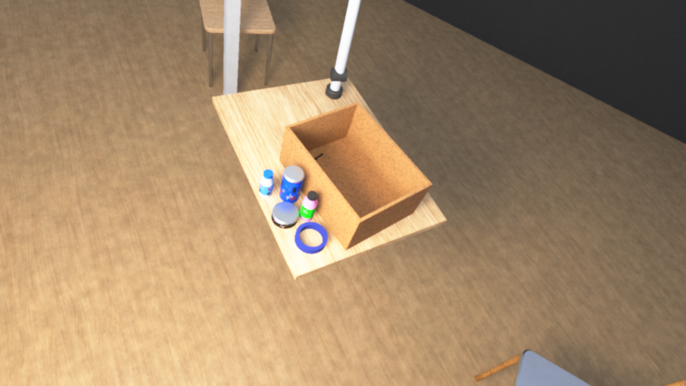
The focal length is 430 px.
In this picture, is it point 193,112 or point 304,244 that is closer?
point 304,244

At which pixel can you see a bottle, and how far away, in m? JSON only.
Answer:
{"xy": [308, 206], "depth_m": 1.291}

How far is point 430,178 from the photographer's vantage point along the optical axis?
2905 millimetres

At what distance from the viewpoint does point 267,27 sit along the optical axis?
2704 millimetres

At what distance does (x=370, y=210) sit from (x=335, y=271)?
981 millimetres

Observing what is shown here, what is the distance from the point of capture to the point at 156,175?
2422mm

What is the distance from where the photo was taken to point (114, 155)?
7.986 ft

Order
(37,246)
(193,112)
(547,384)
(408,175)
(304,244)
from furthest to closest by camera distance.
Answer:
1. (193,112)
2. (37,246)
3. (547,384)
4. (408,175)
5. (304,244)

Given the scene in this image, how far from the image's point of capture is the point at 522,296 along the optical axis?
252.1cm

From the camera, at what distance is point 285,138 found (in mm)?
1371

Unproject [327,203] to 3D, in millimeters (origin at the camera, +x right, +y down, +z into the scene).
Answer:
(-48, 32, 1306)

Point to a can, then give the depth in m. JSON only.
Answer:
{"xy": [285, 214], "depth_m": 1.311}

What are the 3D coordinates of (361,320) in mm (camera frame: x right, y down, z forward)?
(97, 661, 2206)

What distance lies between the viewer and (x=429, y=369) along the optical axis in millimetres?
2139

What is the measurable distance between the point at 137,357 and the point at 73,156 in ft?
3.970

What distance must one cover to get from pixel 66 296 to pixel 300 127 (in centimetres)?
143.6

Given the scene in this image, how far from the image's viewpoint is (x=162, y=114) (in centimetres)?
269.0

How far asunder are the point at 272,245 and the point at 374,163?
1028 millimetres

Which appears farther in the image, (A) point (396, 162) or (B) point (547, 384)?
(B) point (547, 384)
